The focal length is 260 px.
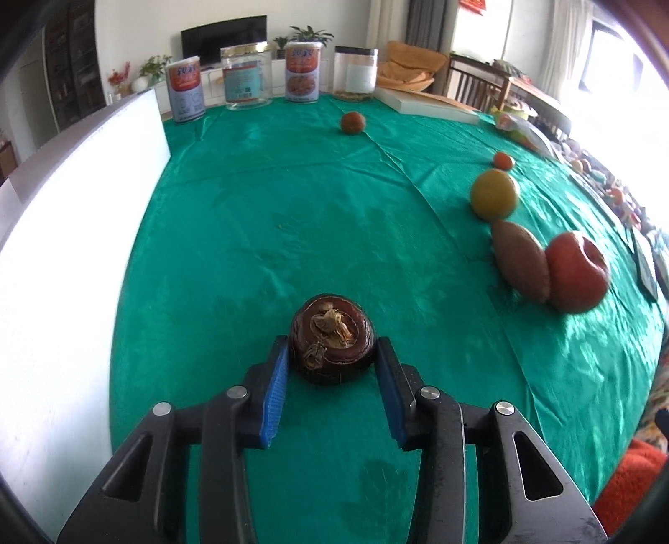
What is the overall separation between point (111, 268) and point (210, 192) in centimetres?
11.3

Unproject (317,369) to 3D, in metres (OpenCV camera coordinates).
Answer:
(-0.006, 0.039, 0.104)

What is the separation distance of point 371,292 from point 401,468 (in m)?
0.101

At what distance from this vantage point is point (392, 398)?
8.2cm

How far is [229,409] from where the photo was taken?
0.218 ft

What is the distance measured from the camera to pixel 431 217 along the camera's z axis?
0.201 metres

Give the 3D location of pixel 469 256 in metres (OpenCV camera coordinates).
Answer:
(0.106, -0.016, 0.177)

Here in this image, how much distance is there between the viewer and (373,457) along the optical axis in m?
0.098

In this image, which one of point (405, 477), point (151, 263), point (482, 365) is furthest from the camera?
point (151, 263)

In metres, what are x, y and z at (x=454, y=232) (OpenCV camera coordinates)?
(0.101, -0.037, 0.193)

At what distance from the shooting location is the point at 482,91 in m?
1.420

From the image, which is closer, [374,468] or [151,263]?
[374,468]

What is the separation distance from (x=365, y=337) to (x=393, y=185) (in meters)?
0.166

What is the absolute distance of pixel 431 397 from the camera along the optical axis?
0.074m

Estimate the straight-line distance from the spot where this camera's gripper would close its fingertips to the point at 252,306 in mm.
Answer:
50

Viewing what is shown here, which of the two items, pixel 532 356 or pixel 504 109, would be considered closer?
pixel 532 356

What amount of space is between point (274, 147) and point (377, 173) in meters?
0.123

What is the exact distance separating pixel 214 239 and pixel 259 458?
14.6 cm

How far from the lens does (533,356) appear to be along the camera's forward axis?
12.8 cm

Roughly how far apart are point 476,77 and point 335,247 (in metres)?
2.355

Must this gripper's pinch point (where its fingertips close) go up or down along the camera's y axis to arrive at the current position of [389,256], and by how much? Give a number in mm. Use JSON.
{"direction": "up", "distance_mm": 48}

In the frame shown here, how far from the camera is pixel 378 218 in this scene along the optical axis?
19.5 centimetres

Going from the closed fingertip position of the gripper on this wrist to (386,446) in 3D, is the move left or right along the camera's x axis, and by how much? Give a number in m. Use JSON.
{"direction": "right", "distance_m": 0.026}

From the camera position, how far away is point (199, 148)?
0.268 meters

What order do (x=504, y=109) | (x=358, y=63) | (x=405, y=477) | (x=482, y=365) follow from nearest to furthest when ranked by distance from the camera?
(x=405, y=477), (x=482, y=365), (x=358, y=63), (x=504, y=109)

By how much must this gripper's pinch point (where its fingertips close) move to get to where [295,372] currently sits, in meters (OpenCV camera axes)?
(-0.018, 0.013, -0.008)

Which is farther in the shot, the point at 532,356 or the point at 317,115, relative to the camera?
the point at 317,115
